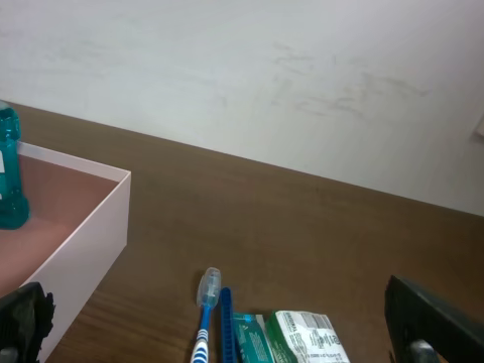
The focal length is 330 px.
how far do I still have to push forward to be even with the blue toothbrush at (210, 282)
0.170 metres
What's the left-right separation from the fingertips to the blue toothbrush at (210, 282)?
Right 0.005 metres
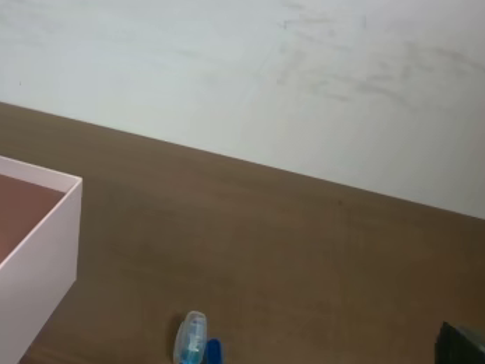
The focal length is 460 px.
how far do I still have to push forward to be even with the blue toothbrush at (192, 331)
0.171 metres
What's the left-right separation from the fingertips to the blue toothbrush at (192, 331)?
Right 0.005 metres
